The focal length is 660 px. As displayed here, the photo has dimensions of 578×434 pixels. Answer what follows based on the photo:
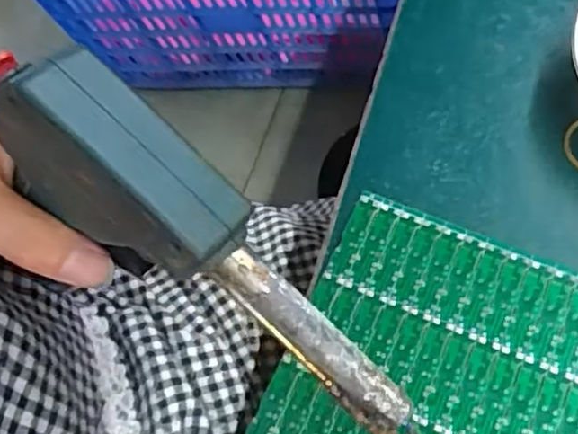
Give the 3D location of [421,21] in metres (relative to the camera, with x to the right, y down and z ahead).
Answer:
(0.074, -0.110, 0.355)

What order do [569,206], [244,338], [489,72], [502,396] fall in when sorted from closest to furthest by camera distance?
[502,396], [569,206], [489,72], [244,338]

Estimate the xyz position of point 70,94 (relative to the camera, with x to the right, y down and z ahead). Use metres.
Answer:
(-0.064, -0.038, 0.213)

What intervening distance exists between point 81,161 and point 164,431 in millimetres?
218

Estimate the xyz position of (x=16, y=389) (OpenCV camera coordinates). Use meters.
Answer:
(-0.105, 0.067, 0.298)

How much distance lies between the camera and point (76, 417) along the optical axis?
1.086 ft

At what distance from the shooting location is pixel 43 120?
21.3 centimetres

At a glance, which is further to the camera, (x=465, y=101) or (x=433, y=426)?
(x=465, y=101)

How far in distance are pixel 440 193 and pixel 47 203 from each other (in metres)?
0.173

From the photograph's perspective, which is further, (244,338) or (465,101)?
(244,338)

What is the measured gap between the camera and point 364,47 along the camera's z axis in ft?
3.304

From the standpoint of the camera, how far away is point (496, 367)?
27.8 centimetres

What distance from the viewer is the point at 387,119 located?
0.344 meters

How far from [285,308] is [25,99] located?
102mm

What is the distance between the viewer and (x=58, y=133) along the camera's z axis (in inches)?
8.38

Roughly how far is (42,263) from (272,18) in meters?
0.778

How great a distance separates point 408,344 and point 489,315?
1.48 inches

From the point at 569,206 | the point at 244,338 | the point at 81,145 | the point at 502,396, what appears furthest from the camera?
the point at 244,338

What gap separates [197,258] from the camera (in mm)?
215

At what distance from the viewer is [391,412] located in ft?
0.747

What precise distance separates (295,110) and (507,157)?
84.8cm

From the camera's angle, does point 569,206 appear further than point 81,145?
Yes

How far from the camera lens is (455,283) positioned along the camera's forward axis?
0.294m
